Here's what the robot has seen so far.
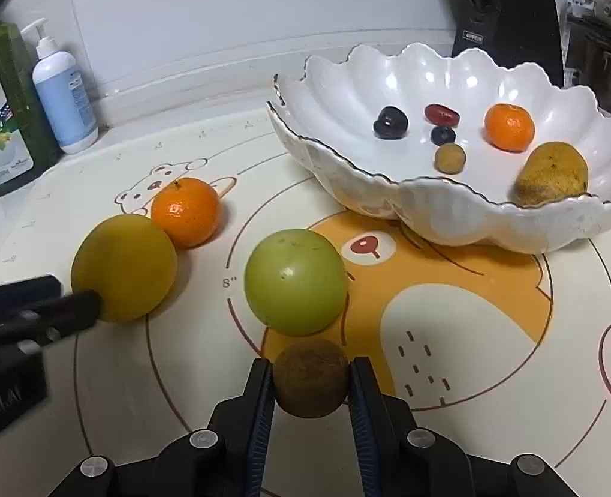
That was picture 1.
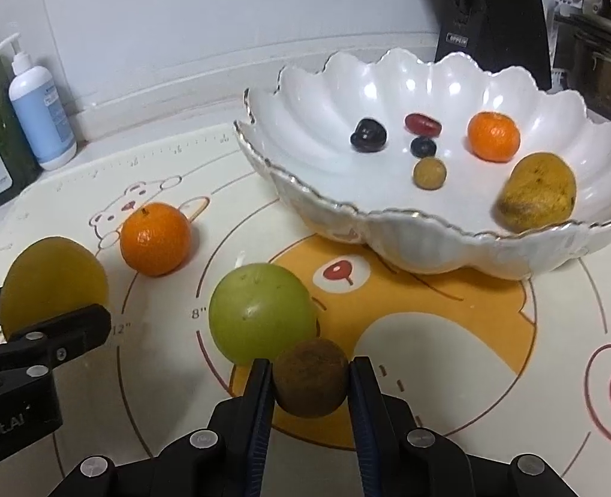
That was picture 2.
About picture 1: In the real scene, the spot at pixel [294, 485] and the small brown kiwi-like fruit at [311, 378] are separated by 2.2 inches, point to point.
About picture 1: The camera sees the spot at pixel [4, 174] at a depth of 13.5 inches.
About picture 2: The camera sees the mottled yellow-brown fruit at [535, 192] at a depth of 7.4 inches.
